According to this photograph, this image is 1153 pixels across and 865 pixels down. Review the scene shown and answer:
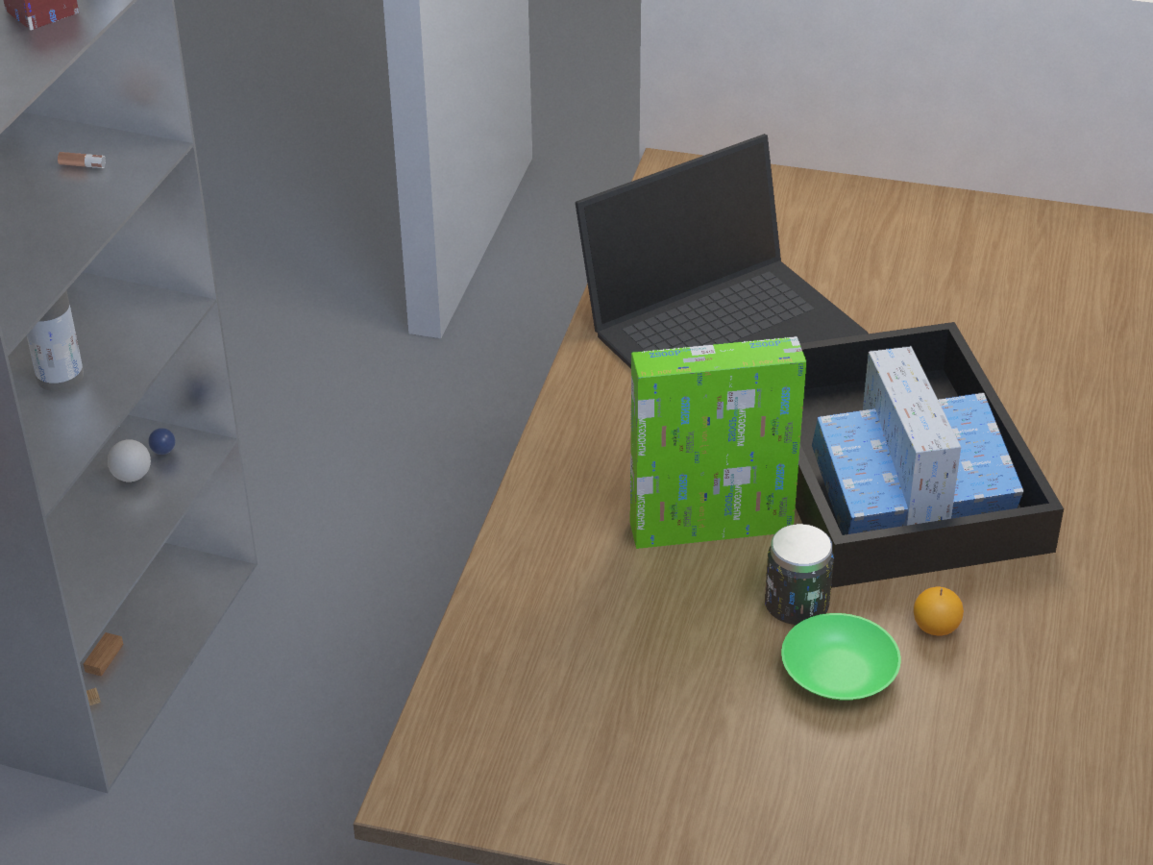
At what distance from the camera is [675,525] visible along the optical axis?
8.735ft

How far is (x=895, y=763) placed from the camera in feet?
7.873

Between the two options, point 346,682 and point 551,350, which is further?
point 551,350

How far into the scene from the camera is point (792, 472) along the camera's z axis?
2.632 meters

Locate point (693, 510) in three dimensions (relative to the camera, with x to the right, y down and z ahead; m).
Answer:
(0.148, 0.100, 2.651)

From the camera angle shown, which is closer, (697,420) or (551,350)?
(697,420)

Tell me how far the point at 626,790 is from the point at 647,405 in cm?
46.8

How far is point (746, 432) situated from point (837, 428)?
0.609 feet

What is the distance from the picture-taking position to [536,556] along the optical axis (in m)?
2.670

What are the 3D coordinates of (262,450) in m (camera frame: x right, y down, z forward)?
(-0.572, 0.032, 3.803)

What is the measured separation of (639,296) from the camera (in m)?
3.031

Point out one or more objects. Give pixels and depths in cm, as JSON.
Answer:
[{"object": "laptop", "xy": [698, 259], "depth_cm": 306.4}]

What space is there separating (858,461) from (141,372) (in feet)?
3.546

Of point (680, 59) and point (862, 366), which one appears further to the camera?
point (680, 59)

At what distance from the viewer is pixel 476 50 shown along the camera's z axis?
13.035 ft

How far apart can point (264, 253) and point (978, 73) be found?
167.9cm

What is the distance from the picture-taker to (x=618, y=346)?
2987mm

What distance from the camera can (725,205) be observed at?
3.057 metres
